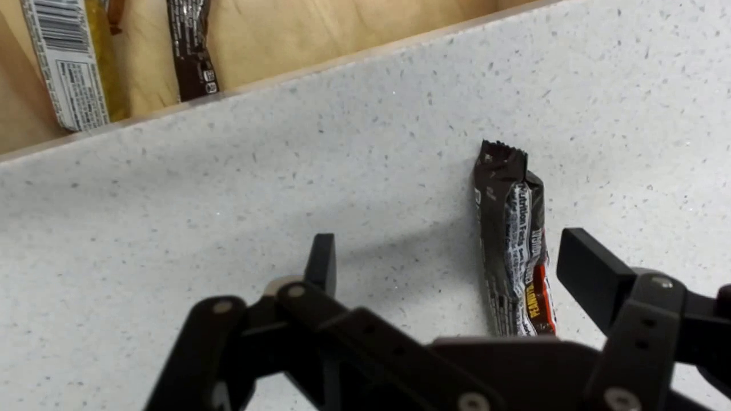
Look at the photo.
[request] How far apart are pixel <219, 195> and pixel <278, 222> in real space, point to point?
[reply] 30 millimeters
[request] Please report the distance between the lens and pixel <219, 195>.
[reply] 193 millimeters
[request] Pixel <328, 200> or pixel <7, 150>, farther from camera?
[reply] Pixel <7, 150>
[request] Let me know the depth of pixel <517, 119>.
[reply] 197 millimeters
